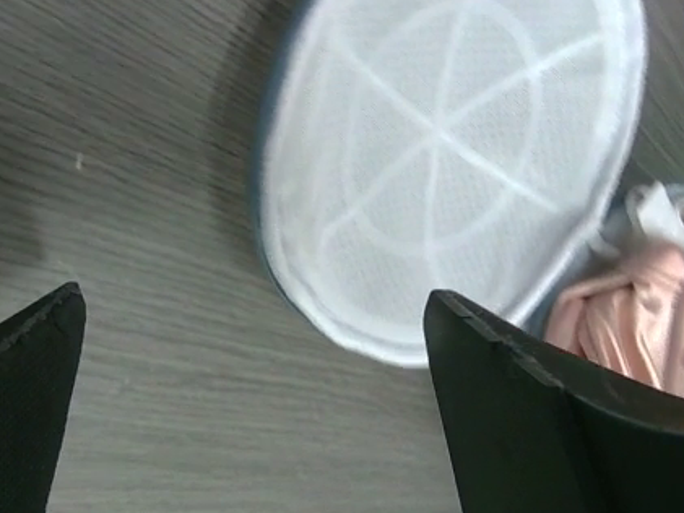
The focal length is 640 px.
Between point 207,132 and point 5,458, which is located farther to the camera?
point 207,132

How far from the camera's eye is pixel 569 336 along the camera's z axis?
0.27 metres

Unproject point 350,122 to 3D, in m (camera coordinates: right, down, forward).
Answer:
(0.002, -0.040, 0.192)

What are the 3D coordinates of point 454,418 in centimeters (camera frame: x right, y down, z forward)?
(2.2, 3.3, 13.4)

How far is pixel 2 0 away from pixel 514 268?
0.19 m

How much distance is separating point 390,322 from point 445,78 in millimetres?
85

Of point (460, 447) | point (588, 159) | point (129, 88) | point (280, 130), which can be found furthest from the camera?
point (588, 159)

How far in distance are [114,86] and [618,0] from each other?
0.17 m

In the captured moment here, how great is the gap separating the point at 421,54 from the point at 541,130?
6.3 centimetres

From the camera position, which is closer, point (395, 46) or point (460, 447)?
point (460, 447)

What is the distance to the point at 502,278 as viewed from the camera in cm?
24.1

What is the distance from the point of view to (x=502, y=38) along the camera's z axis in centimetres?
20.7

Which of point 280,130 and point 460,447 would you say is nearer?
point 460,447

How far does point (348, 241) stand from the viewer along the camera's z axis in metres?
0.21

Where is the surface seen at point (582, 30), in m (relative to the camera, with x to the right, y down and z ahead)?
(0.082, -0.078, 0.225)

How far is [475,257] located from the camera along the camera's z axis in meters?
0.24

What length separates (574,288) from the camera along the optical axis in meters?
0.26

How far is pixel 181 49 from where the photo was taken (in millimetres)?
156

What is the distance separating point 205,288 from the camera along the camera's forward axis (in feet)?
0.62

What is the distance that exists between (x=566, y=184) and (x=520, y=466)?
6.43 inches

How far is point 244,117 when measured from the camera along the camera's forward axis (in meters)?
0.18

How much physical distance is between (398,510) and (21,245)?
23.5 cm

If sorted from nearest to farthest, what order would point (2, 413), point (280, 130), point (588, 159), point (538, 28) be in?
1. point (2, 413)
2. point (280, 130)
3. point (538, 28)
4. point (588, 159)
